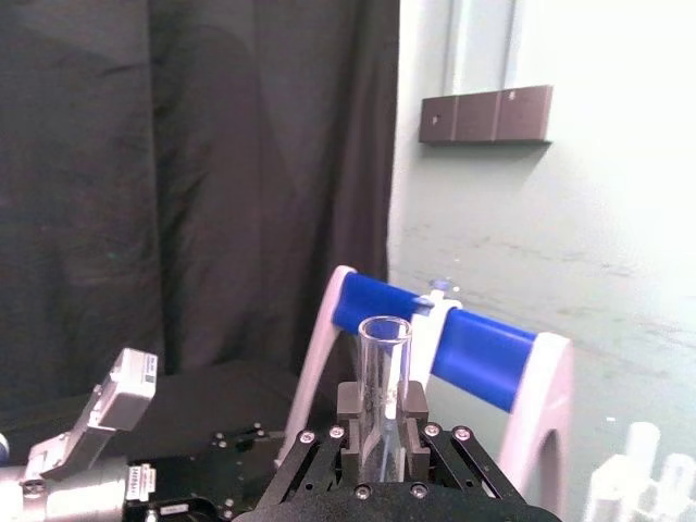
1. What's the camera depth reading for the surface at (119, 131), in metres? Format: JSON
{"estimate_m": 0.633}
2. the depth at the surface at (583, 286), in metres? Format: JSON
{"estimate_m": 0.696}
3. What's the depth of the surface at (400, 362) in this frame, in metres? Format: JSON
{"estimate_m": 0.138}
4. The surface at (49, 331) is how far from the camera, in metres? Format: JSON
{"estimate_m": 0.646}
